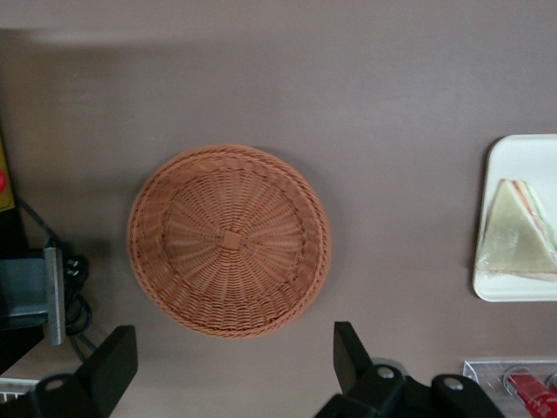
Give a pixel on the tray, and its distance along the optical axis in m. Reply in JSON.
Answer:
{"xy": [522, 153], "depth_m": 0.500}

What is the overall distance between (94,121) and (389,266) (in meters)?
0.51

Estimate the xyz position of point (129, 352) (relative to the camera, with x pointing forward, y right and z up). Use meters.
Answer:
(0.137, -0.062, -0.056)

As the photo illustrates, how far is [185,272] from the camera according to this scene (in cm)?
54.1

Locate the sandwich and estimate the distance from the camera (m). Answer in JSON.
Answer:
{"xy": [517, 231], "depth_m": 0.527}

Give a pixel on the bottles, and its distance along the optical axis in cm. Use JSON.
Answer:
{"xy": [526, 387], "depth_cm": 55.7}

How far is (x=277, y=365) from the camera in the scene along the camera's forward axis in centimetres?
59.5

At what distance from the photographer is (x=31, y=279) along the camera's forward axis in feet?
1.66

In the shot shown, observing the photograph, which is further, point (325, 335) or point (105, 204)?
point (325, 335)

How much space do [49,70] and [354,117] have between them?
44.3 centimetres

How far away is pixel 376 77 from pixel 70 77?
0.44 metres

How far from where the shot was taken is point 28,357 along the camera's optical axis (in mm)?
596

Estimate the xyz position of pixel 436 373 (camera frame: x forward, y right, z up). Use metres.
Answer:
(0.595, 0.276, -0.283)

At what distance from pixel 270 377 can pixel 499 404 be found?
0.42 m

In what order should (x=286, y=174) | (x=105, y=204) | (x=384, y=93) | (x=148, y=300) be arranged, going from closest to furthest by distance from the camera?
(x=286, y=174) → (x=384, y=93) → (x=105, y=204) → (x=148, y=300)

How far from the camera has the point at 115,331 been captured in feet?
0.45

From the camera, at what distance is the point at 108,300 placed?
0.57 meters

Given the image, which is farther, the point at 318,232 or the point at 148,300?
the point at 148,300

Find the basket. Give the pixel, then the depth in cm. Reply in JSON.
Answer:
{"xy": [230, 239], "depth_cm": 52.7}

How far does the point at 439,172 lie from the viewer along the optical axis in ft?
1.67

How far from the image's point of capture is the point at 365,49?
468mm
